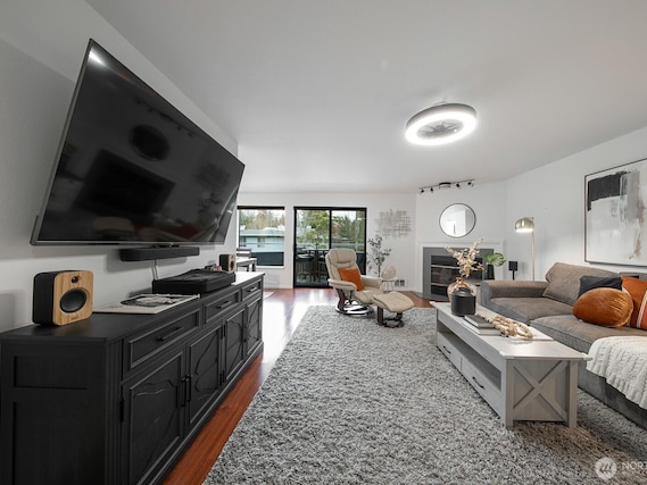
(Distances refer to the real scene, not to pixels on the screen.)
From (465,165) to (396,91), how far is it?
249cm

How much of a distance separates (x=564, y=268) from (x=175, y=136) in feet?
14.4

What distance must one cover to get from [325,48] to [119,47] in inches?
48.2

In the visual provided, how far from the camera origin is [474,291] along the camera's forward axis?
2460 millimetres

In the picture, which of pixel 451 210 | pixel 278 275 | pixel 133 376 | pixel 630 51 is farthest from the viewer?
pixel 278 275

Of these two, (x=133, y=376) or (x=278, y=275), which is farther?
(x=278, y=275)

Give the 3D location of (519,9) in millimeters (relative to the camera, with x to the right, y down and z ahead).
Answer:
(1000, -1185, 1259)

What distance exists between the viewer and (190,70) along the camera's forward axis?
6.24 ft

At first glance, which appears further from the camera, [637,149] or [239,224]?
[239,224]

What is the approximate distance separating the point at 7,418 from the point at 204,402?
86cm

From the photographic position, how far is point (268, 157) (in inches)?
147

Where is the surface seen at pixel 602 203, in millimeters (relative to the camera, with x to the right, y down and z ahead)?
(3299, -457, 2867)

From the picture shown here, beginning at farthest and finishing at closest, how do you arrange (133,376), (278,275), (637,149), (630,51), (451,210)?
1. (278,275)
2. (451,210)
3. (637,149)
4. (630,51)
5. (133,376)

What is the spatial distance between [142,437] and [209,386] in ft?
1.91

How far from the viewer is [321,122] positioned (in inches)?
102

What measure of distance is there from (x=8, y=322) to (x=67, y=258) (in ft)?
1.10

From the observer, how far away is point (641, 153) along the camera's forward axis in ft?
8.18

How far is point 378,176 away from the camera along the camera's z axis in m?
4.59

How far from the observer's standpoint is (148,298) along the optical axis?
63.5 inches

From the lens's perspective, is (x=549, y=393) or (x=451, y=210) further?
(x=451, y=210)

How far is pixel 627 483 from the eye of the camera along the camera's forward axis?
3.88ft

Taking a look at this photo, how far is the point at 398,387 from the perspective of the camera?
202 centimetres

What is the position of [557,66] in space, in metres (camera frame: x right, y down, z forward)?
(1.58, -1.18, 1.65)
